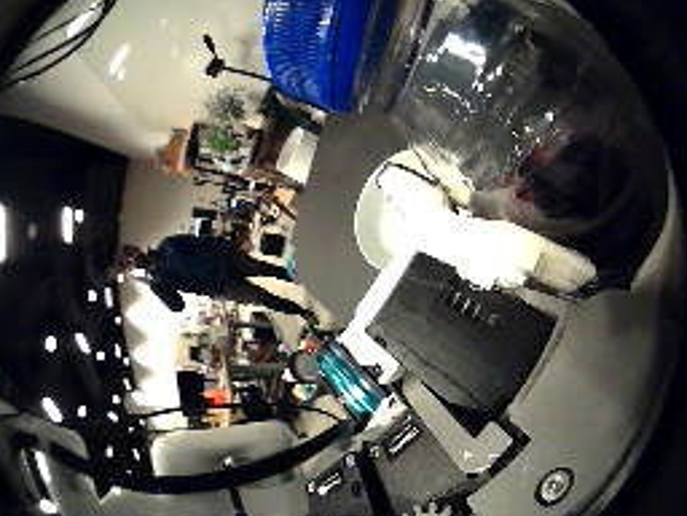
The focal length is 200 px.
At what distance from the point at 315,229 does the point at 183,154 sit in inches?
80.00

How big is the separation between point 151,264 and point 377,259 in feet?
5.263

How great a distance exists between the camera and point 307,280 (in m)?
0.584

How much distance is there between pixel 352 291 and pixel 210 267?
1.398m

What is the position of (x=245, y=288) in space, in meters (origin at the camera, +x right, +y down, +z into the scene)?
(-0.808, 0.251, 1.585)

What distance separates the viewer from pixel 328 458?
24.2cm

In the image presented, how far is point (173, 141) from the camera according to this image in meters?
1.616

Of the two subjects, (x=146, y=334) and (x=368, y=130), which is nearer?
(x=368, y=130)

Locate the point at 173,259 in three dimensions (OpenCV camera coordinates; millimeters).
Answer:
(-1226, -10, 1204)

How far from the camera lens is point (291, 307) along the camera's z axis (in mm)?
1932

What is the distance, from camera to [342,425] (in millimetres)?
375

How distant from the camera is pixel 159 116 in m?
1.305

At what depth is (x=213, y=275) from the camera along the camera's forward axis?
1398 mm

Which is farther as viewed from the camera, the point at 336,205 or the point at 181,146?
the point at 181,146

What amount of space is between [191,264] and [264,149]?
0.979 m

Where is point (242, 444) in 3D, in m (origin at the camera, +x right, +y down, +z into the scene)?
(-0.130, 0.253, 0.193)

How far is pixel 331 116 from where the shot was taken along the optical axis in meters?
0.635

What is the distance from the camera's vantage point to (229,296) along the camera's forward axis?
1.519 m

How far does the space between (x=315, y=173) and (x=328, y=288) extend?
1.270 feet

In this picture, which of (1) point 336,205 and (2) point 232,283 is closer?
(1) point 336,205

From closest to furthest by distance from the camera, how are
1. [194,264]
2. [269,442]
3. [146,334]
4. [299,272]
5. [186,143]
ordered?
[269,442] → [299,272] → [194,264] → [186,143] → [146,334]

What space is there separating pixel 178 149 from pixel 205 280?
1580 millimetres

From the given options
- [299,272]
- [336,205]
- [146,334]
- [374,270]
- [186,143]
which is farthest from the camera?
[146,334]
